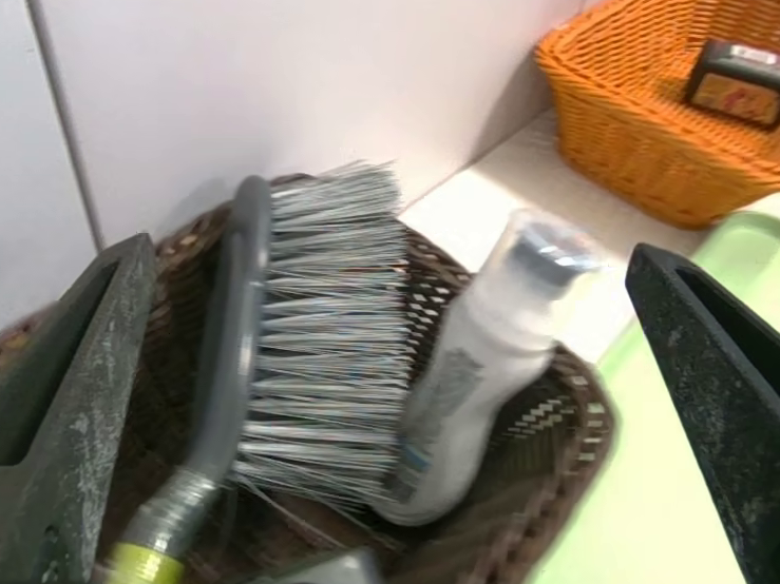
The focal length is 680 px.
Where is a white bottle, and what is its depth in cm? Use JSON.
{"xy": [500, 320], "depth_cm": 25.3}
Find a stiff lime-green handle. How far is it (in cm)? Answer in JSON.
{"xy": [144, 579], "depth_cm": 21.0}
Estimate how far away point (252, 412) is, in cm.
24.8
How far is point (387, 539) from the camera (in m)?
0.324
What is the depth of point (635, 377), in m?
0.401
